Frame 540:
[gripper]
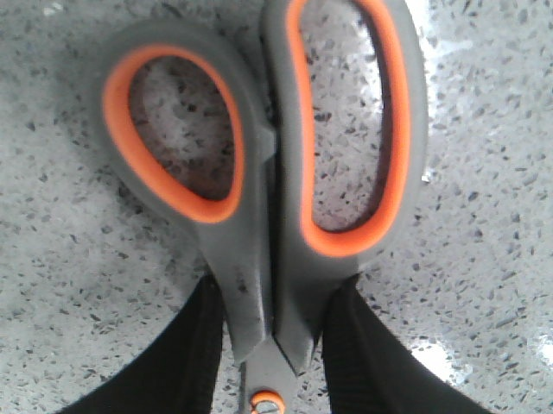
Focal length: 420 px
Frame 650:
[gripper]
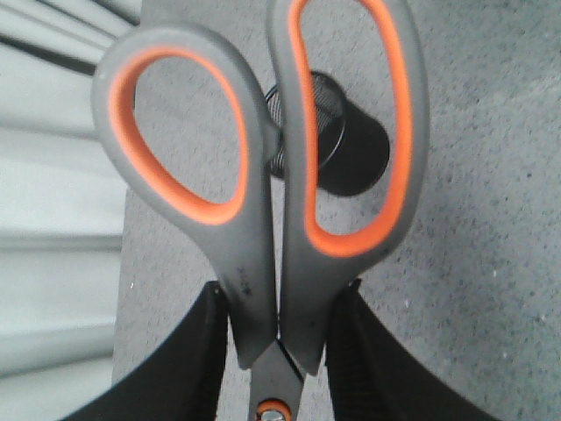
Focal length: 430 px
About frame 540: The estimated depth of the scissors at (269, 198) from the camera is 0.103 meters.
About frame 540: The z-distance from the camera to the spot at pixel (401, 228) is 0.110 meters.
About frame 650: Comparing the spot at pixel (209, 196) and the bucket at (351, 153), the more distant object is the spot at pixel (209, 196).
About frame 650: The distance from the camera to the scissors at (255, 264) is 0.098 meters.
